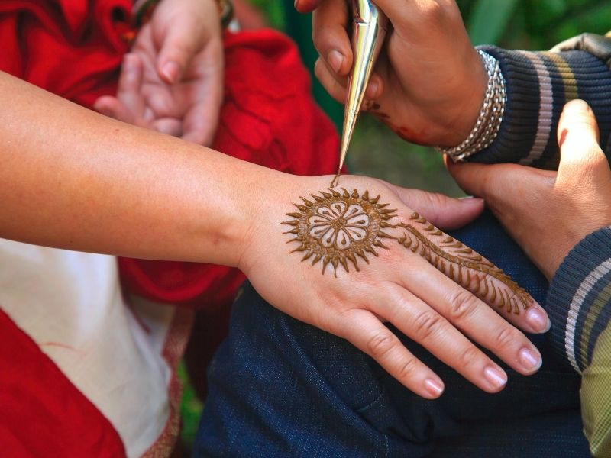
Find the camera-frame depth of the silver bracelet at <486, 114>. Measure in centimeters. 54.1 centimeters.
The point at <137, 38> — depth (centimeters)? 62.7 centimeters.
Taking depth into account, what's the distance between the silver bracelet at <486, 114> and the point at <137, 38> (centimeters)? 22.8 centimeters.
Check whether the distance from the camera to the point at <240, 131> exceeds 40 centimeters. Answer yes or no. Yes.
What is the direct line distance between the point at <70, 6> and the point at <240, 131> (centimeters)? 12.0 centimeters.
